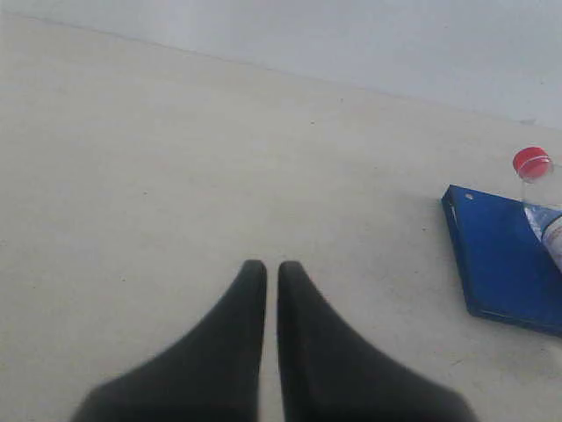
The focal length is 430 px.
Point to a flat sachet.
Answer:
I don't see any flat sachet in this image.
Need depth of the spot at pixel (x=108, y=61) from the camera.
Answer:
Seen from the camera, the spot at pixel (x=108, y=61) lies at a depth of 580 mm.
